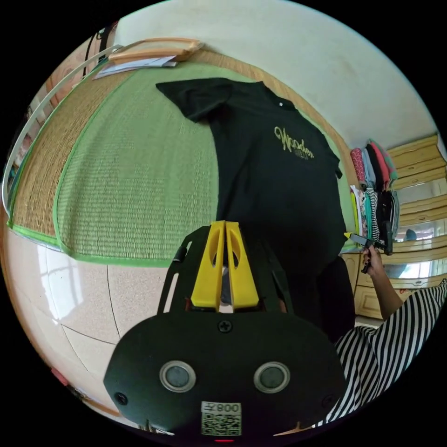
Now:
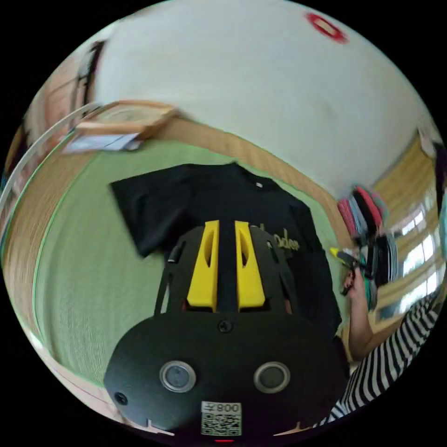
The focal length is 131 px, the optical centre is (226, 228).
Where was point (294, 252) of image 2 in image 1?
[309, 158]
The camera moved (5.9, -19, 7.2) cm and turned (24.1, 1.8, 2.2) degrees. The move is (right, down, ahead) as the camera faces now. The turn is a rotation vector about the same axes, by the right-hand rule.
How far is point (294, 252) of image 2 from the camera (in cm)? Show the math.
Match in image 1: (309, 158)
Lens distortion: too large to triangulate
Estimated depth ≈ 45.7 cm
